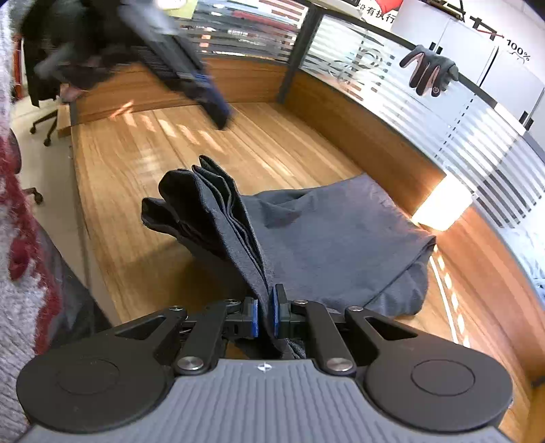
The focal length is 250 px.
[request] Which sits further from the lens, the point at column 346, row 150 or the point at column 102, row 242?
[reply] The point at column 346, row 150.
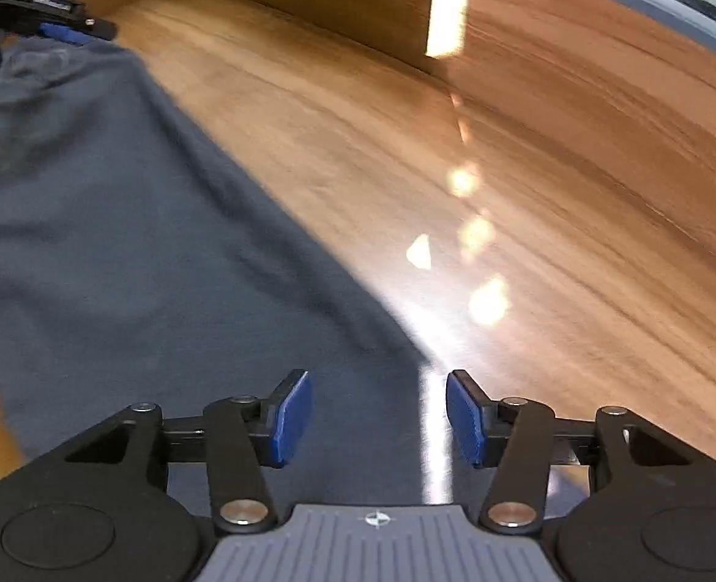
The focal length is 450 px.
[request] Which sits further from the lens, the point at column 362, row 289 or the point at column 450, row 128?
[reply] The point at column 450, row 128.
